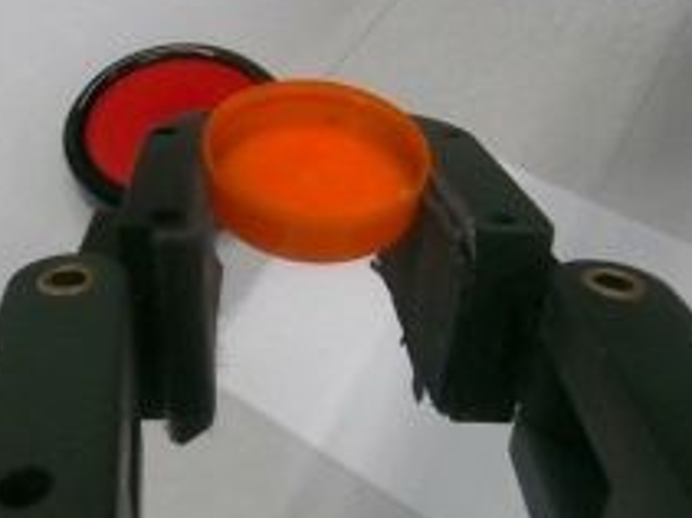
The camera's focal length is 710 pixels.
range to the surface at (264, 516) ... 16.2 cm
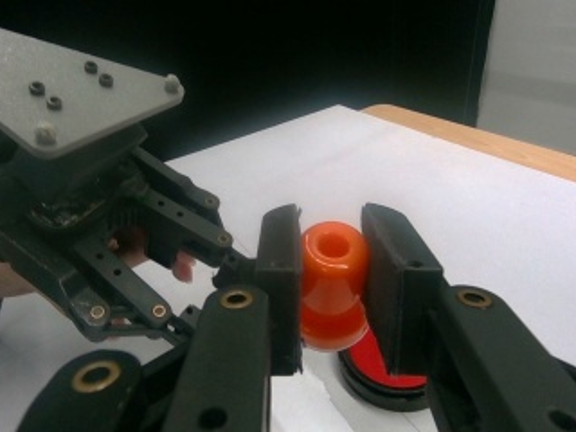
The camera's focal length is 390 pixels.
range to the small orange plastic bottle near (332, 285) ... 9.0 cm
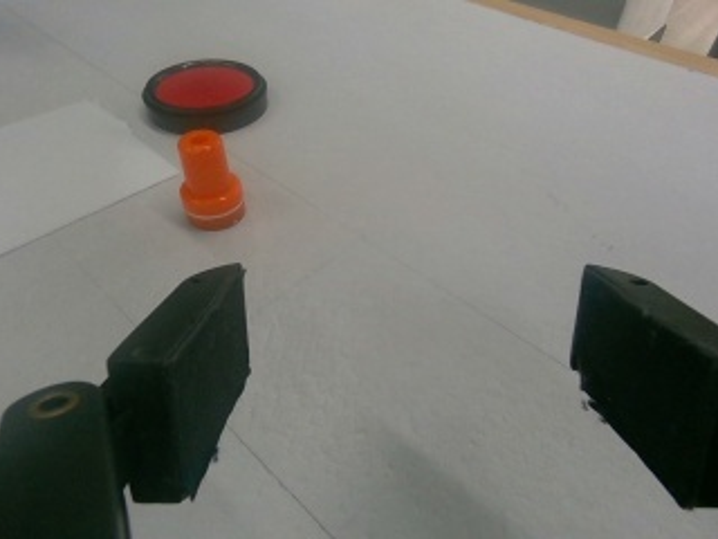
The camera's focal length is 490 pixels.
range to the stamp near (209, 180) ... 19.9 cm
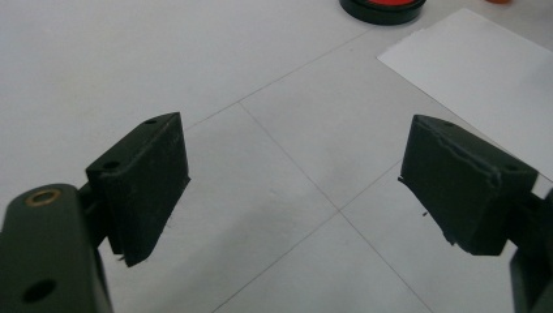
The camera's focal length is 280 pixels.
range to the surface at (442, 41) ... 21.4 cm
